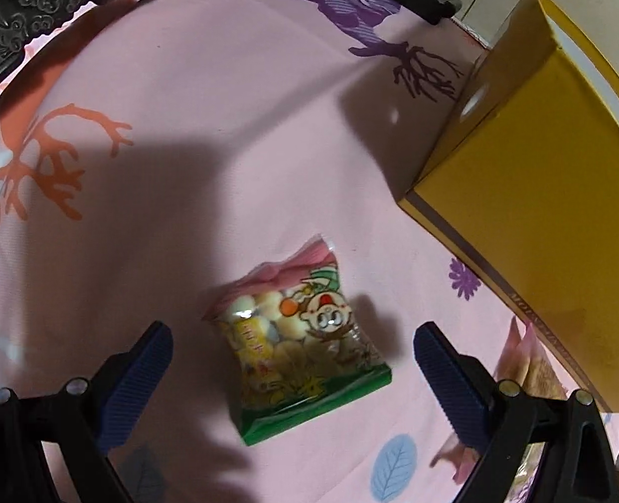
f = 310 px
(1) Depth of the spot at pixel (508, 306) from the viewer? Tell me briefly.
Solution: About 165 mm.
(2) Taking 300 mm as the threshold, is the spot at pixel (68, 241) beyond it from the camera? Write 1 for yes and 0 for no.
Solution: 0
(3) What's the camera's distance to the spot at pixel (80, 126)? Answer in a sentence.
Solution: The spot at pixel (80, 126) sits about 125 mm away.
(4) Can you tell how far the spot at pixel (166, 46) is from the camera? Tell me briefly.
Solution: 159 mm or so.
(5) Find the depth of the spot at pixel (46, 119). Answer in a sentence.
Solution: The camera is 112 mm from the spot at pixel (46, 119).
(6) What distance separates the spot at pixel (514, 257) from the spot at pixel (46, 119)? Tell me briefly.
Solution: roughly 265 mm
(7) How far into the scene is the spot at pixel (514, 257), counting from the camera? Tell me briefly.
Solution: Roughly 133 mm from the viewpoint.
